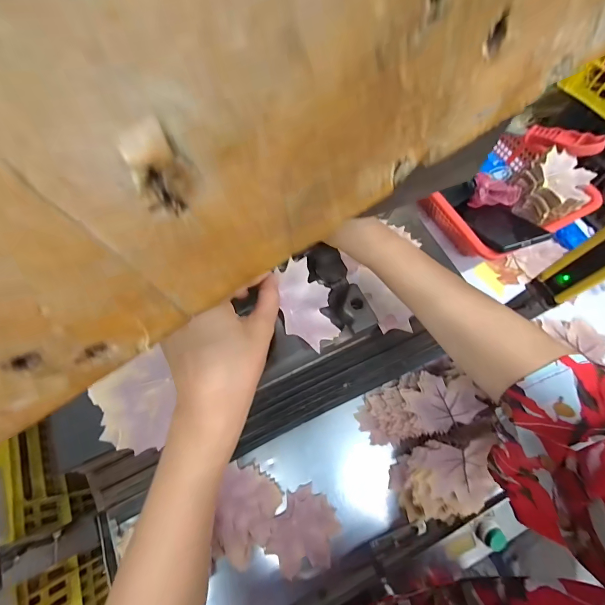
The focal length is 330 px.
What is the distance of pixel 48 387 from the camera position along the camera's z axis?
0.210 ft

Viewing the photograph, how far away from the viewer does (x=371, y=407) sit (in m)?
0.439

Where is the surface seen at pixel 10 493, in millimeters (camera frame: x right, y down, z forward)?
(-318, 208, 359)

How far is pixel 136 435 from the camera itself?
320 mm

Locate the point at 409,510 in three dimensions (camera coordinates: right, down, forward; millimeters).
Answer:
(128, 250, 395)

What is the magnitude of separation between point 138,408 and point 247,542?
8.12 inches

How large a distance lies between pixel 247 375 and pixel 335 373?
197 millimetres

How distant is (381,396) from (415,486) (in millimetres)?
108

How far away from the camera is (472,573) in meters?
0.444

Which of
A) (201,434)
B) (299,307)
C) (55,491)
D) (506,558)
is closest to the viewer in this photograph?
(201,434)

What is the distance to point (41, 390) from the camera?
0.064 metres

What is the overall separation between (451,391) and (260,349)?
0.922 feet

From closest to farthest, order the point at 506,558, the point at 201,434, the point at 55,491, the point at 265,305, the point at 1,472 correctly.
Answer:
the point at 201,434
the point at 265,305
the point at 1,472
the point at 55,491
the point at 506,558

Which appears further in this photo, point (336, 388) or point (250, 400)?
point (336, 388)

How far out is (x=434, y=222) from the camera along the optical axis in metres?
0.543

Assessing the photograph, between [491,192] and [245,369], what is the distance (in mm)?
475

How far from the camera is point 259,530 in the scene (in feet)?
1.262

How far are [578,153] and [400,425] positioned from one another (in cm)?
45.5

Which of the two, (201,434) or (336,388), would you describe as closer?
(201,434)

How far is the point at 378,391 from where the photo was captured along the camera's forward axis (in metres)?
0.449

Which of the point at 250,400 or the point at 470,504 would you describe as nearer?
the point at 250,400

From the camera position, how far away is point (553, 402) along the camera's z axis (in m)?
0.239

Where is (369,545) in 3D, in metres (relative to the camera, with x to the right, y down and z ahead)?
(0.079, 0.285, 0.385)
